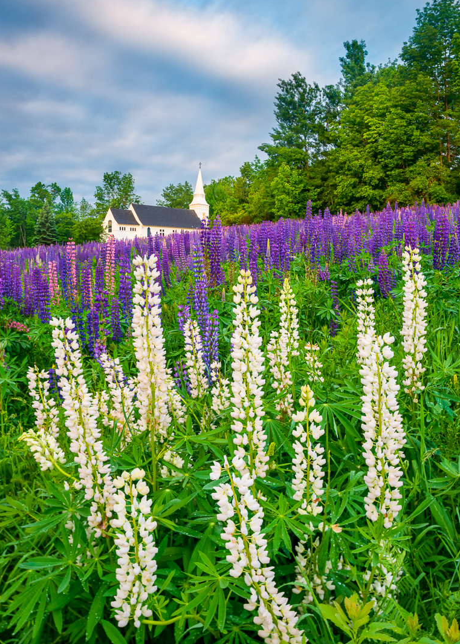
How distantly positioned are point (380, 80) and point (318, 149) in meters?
7.76

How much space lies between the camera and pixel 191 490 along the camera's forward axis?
1.82m

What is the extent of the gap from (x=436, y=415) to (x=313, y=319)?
2763mm

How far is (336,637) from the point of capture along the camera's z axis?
1.38 meters

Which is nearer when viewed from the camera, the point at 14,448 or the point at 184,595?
the point at 184,595

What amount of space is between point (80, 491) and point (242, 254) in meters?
5.51

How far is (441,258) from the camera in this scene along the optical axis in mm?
5332

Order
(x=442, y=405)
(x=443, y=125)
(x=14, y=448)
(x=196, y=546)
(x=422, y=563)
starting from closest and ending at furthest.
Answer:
1. (x=196, y=546)
2. (x=422, y=563)
3. (x=442, y=405)
4. (x=14, y=448)
5. (x=443, y=125)

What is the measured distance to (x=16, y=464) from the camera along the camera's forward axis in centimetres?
324

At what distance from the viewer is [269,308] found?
16.4ft

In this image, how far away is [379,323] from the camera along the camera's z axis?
438 cm

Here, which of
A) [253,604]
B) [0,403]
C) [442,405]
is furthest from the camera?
[0,403]

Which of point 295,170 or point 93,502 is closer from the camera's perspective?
point 93,502

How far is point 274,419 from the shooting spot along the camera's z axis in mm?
2297

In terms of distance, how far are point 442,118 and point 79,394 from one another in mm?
34177

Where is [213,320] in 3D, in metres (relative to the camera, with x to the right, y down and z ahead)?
(-0.14, -0.01, 3.57)

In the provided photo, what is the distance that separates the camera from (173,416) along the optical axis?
8.06 ft

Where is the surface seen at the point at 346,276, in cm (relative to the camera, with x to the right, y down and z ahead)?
(165, -65, 604)

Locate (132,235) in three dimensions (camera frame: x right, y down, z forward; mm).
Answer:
(-15597, -13736, 67355)

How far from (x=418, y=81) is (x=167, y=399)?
117 ft

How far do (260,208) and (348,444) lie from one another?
133ft

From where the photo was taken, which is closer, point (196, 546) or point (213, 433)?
point (196, 546)

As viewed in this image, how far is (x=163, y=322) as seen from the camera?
17.2ft
